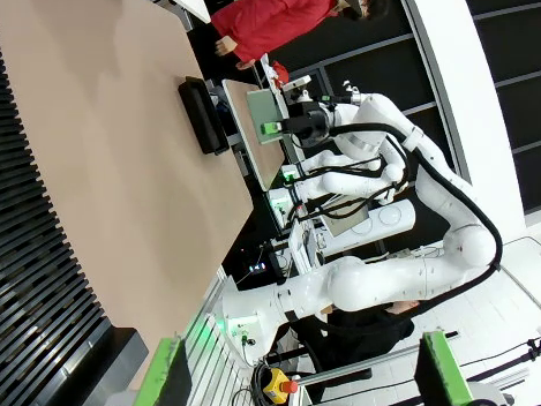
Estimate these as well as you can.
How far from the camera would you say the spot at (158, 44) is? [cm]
Approx. 84.8 cm
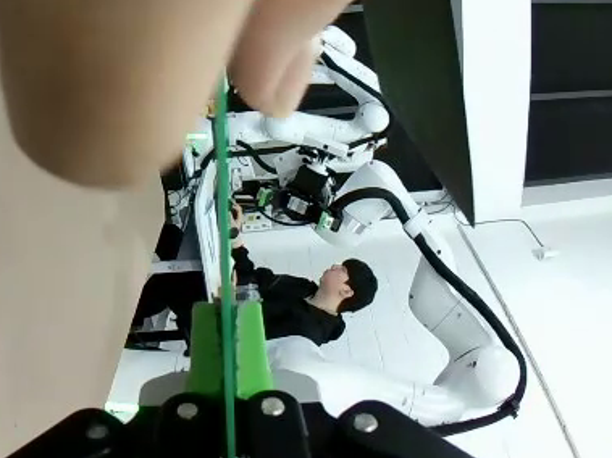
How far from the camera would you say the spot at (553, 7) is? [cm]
Approx. 439.2 cm
